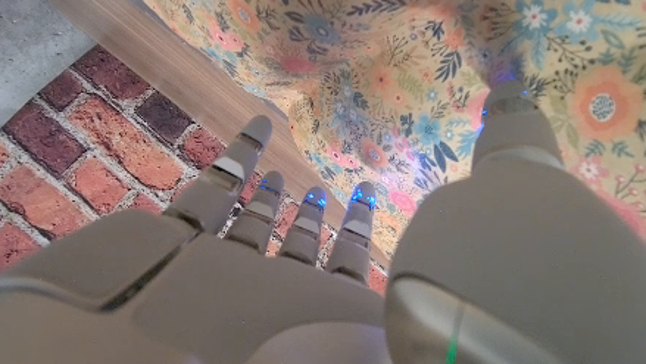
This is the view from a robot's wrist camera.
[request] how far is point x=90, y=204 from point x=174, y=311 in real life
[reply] 55.1 centimetres
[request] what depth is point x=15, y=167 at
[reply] 49.2 centimetres
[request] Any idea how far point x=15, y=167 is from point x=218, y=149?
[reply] 29.5 centimetres
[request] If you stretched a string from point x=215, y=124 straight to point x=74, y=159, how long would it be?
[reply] 23.1 centimetres
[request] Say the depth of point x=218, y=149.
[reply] 56.0 centimetres
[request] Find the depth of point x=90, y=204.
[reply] 50.2 centimetres
